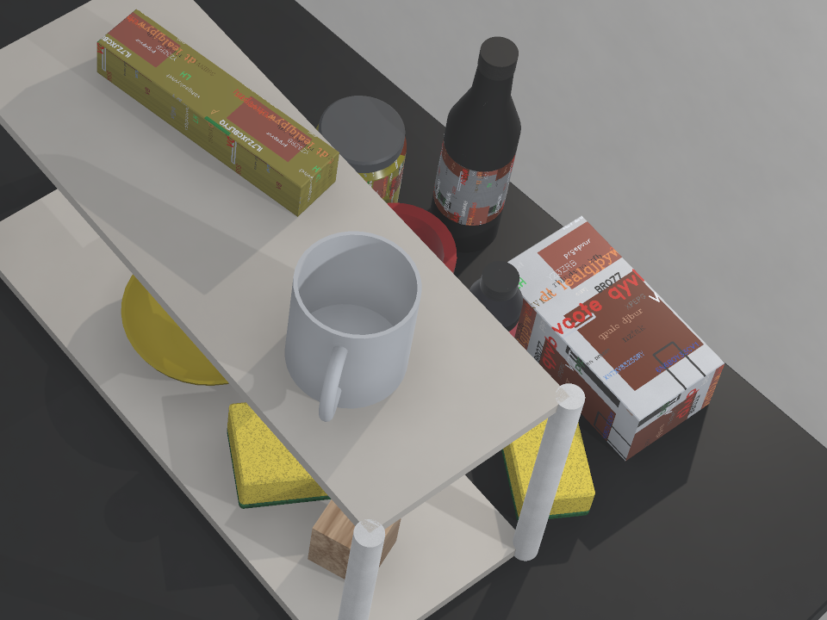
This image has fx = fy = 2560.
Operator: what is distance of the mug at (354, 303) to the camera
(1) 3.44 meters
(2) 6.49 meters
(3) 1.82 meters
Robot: 3
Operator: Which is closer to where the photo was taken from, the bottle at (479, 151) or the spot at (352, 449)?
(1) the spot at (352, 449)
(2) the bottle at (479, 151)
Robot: 1
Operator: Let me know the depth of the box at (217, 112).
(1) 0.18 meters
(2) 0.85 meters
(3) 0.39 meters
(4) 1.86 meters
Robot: 4
